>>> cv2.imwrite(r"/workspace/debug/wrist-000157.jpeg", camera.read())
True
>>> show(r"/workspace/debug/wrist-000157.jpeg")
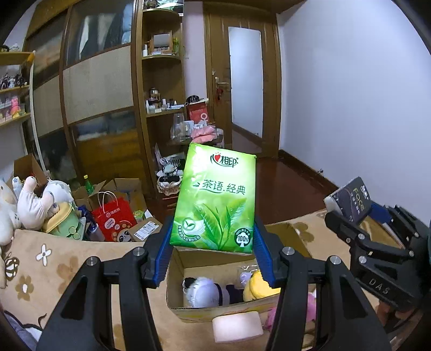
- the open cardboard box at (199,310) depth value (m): 0.178
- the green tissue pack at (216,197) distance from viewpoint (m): 0.102
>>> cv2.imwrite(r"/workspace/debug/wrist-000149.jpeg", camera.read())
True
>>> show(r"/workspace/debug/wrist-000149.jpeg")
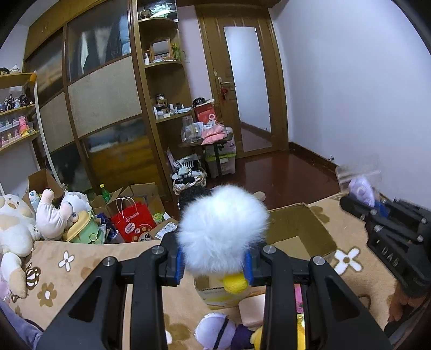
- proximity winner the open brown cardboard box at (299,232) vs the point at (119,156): open brown cardboard box at (299,232)
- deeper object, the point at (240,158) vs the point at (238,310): point at (240,158)
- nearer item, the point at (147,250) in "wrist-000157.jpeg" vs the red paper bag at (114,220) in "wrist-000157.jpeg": point at (147,250) in "wrist-000157.jpeg"
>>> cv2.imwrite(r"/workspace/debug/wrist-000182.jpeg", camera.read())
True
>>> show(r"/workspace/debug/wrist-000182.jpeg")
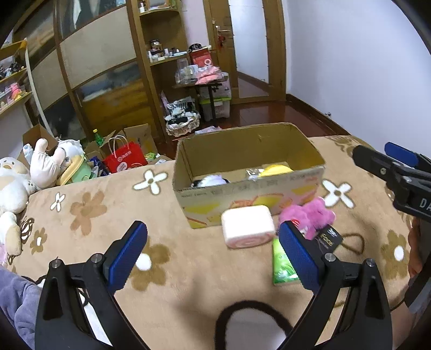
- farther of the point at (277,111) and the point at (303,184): point at (277,111)
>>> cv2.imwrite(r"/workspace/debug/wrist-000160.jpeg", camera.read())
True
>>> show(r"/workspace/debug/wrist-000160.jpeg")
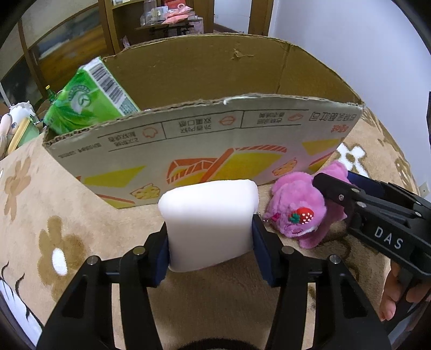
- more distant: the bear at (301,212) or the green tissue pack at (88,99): bear
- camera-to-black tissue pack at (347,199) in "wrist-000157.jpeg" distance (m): 0.123
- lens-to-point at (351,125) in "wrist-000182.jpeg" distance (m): 1.021
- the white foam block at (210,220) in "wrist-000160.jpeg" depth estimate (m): 0.099
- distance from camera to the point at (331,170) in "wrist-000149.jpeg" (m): 1.378
